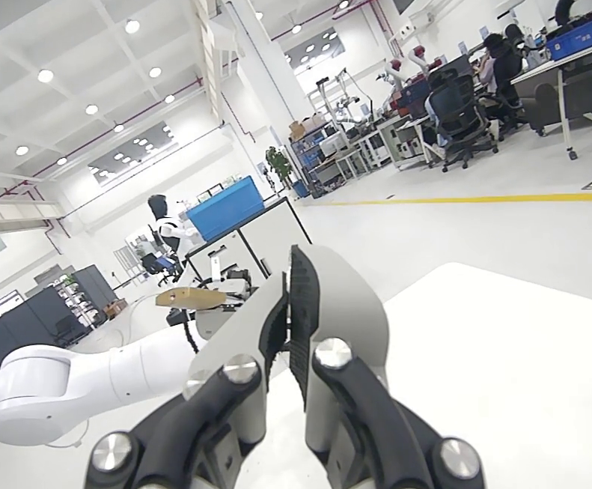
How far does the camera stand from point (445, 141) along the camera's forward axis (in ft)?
15.768

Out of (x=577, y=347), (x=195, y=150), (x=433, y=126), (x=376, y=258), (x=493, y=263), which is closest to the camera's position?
(x=577, y=347)

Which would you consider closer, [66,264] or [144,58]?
[144,58]

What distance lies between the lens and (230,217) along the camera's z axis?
8.394 feet

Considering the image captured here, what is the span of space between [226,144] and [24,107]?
340.2 cm

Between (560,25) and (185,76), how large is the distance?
5754 mm

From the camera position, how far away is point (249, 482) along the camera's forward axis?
1.644 ft

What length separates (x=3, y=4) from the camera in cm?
306.2

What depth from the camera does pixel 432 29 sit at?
278.47 inches

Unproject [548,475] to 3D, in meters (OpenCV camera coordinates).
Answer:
(0.229, 0.206, 0.306)

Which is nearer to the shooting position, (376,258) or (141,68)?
(376,258)

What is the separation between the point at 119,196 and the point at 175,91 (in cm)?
226.9

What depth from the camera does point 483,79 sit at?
14.573ft

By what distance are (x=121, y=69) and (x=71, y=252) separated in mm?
3268

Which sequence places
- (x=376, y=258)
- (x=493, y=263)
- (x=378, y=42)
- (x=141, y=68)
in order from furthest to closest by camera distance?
(x=378, y=42) > (x=141, y=68) > (x=376, y=258) > (x=493, y=263)

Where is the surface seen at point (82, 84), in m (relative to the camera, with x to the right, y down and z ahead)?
(-3.111, -2.384, 5.000)

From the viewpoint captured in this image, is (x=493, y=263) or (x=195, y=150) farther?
(x=195, y=150)

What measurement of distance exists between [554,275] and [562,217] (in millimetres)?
629

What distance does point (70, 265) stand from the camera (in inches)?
240.05

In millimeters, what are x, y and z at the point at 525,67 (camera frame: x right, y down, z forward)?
(2589, -2006, 4159)

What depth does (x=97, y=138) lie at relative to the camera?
6.355 metres

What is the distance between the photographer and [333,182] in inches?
293.23

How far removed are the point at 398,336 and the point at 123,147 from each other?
7.072 metres
